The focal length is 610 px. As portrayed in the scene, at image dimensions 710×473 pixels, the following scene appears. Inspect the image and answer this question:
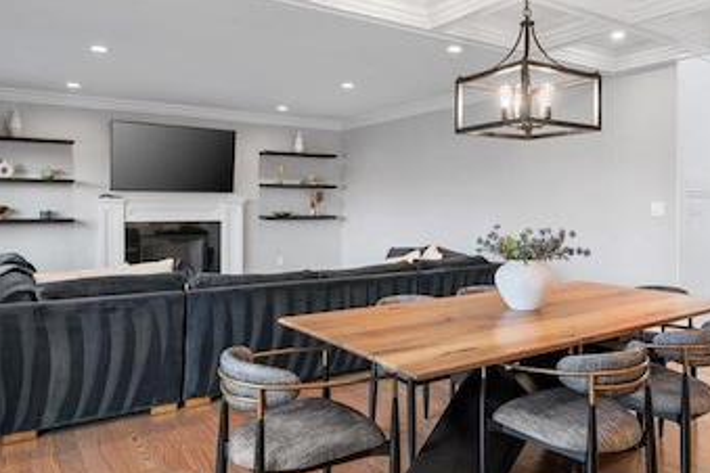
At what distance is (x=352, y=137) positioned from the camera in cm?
935

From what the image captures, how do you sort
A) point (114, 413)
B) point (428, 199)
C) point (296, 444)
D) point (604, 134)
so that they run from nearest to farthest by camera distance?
1. point (296, 444)
2. point (114, 413)
3. point (604, 134)
4. point (428, 199)

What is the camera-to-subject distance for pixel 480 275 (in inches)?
202

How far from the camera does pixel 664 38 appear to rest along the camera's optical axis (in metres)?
4.39

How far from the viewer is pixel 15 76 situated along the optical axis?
6.68 m

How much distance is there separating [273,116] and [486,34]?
4.82m

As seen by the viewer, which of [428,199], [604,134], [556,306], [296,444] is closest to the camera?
[296,444]

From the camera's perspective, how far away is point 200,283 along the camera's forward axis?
3.90 metres

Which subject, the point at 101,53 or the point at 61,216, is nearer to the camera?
the point at 101,53

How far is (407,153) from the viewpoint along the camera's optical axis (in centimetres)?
808

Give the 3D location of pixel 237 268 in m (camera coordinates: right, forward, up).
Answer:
(-1.58, 8.78, -0.43)

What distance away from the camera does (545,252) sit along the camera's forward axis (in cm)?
284

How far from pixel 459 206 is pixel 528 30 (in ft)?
14.4

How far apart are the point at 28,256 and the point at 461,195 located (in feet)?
16.9

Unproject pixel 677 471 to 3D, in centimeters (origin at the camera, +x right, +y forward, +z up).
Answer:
(151, 270, -110)

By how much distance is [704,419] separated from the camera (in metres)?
3.30

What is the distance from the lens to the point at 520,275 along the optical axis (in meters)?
2.85

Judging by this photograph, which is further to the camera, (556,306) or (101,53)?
(101,53)

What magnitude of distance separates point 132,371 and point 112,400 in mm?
185

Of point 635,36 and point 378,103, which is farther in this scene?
point 378,103

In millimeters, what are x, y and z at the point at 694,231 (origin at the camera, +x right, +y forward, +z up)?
(2969, 4957, 45)

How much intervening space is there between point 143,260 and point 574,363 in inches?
282

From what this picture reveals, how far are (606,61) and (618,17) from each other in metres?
1.30
